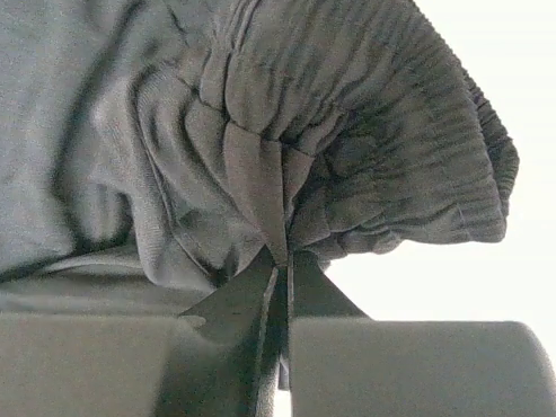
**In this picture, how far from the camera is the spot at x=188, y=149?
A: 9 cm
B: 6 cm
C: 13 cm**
C

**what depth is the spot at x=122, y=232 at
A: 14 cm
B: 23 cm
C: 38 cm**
B

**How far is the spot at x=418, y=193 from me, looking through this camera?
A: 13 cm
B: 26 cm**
A

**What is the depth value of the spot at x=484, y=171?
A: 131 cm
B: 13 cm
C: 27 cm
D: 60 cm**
B

